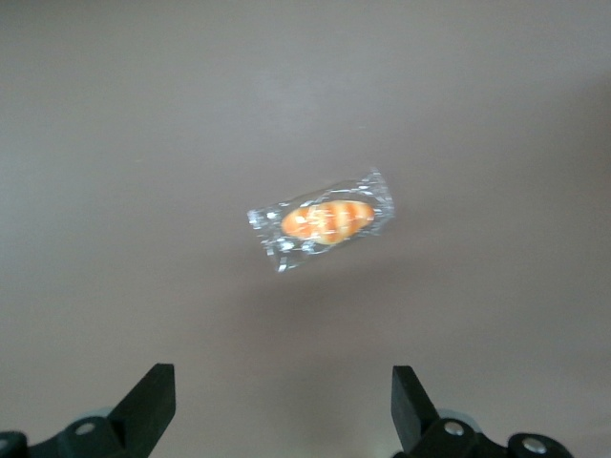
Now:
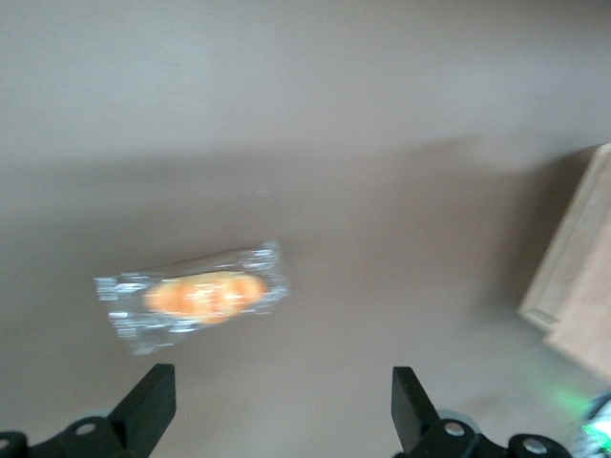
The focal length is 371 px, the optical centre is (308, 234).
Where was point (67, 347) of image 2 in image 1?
[231, 264]
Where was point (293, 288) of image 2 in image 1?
[398, 210]
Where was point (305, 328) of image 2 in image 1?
[422, 249]
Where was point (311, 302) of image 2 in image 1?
[423, 224]
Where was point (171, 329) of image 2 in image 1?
[300, 249]
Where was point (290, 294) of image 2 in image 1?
[396, 216]
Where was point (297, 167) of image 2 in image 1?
[388, 97]
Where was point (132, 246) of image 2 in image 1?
[266, 182]
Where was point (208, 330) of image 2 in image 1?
[332, 251]
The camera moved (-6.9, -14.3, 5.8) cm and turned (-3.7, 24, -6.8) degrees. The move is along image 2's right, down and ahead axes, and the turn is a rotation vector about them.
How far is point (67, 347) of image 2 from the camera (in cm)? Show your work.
Match in image 1: (231, 264)
Lens distortion: small
With the camera's turn undone = (231, 264) rotated by (3.7, -24, 6.8) degrees = (40, 222)
Shift in y = 222 - 347 = -125 px
Pixels from centre = 222 - 234 = -12 px
Depth = (focal length * move down - pixels from centre * move ahead) / shift = (371 * (-14.3) - (-12) * 5.8) / (-125) = (-5305.3 - (-69.6)) / (-125) = -5235.7 / (-125) = 41.9 cm
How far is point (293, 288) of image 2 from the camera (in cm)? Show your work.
Match in image 1: (398, 210)
Lens distortion: small
With the camera's turn undone = (398, 210) rotated by (3.7, -24, 6.8) degrees = (244, 187)
Shift in y = 187 - 288 = -101 px
Pixels from centre = 187 - 234 = -47 px
Depth = (focal length * move down - pixels from centre * move ahead) / shift = (371 * (-14.3) - (-47) * 5.8) / (-101) = (-5305.3 - (-272.6)) / (-101) = -5032.7 / (-101) = 49.8 cm
